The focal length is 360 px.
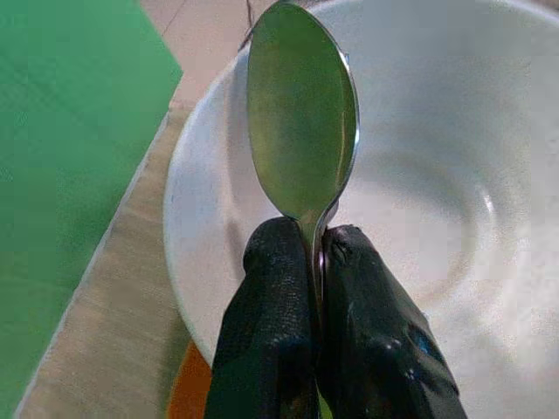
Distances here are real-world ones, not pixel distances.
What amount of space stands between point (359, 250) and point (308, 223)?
21 millimetres

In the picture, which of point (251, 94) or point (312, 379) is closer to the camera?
point (312, 379)

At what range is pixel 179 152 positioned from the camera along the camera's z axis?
0.482ft

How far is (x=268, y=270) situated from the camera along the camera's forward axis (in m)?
0.072

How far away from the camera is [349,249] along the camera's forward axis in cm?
7.7

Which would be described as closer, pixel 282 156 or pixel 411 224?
pixel 282 156

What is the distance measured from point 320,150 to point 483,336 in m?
0.106

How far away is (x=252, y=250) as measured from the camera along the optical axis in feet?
0.260

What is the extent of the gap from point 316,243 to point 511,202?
117 millimetres

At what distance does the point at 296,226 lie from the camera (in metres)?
0.092

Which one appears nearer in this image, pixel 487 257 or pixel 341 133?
pixel 341 133

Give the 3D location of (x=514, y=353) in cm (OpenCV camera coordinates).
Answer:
(8.9, 5.5, 13.7)

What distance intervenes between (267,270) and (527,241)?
134 millimetres

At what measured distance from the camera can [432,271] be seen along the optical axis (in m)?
0.156

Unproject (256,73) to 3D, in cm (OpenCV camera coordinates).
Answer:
(-0.9, -4.8, 12.5)

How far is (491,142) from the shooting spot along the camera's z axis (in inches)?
6.36

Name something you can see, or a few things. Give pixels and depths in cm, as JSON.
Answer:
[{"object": "spoon", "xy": [302, 113], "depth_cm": 11.0}]

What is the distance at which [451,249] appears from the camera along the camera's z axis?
15.8 cm
